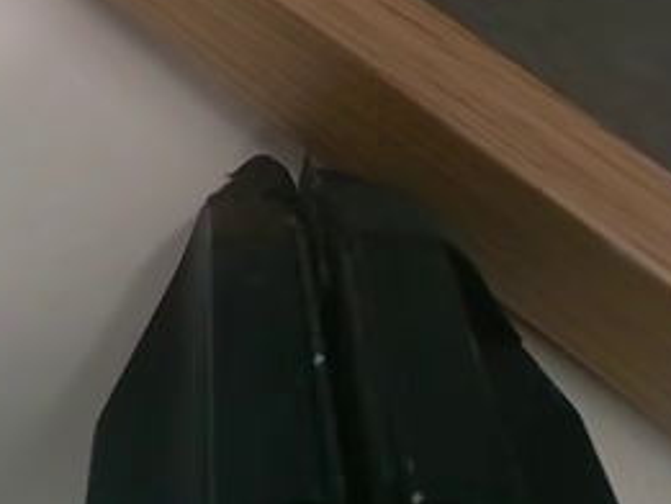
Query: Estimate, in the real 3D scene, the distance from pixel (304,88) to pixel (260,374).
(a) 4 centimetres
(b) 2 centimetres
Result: a
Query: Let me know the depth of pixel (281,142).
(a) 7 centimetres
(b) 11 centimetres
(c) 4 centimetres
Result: b
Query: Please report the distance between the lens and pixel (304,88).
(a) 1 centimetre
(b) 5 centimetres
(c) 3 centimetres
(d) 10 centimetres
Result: d
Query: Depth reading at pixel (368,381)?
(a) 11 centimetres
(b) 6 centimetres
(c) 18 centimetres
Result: b
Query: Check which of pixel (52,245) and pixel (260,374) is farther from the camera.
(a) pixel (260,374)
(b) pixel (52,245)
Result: b
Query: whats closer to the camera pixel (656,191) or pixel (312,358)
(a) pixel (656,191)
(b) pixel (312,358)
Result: b
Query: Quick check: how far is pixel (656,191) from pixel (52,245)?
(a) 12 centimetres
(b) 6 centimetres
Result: b
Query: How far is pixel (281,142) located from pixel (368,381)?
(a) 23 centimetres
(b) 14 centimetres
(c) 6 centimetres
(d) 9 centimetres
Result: c
